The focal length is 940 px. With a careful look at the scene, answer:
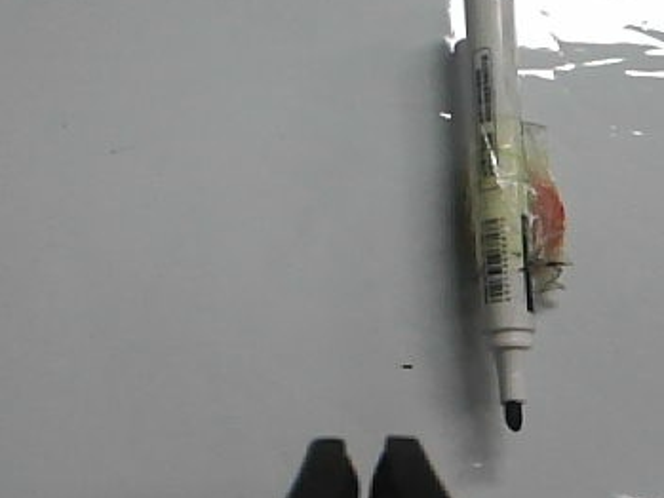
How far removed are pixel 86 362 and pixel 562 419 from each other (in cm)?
13.6

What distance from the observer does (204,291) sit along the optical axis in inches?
10.86

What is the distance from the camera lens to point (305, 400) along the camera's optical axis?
26.7 centimetres

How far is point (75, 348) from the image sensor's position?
271 millimetres

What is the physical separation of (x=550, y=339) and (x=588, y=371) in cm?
1.4

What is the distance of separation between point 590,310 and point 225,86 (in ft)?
0.429

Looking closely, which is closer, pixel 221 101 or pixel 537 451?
pixel 537 451

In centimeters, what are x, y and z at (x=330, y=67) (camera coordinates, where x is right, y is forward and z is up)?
(-0.1, 29.5, 5.7)

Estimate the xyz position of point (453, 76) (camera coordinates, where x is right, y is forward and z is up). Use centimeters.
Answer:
(3.8, 29.3, 5.4)

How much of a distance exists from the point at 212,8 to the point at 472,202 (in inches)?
4.23

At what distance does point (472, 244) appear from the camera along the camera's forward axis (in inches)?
10.96

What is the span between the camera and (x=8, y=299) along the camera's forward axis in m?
0.276

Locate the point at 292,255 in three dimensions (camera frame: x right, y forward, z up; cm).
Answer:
(-1.2, 27.9, -0.2)

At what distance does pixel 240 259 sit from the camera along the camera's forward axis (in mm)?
278

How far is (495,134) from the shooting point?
0.262 m

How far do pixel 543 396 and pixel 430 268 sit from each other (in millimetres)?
49

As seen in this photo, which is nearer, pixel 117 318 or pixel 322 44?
pixel 117 318

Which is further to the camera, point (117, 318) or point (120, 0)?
point (120, 0)

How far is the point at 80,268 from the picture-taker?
278mm

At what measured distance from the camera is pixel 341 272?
277 millimetres

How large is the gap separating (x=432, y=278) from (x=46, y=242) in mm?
114
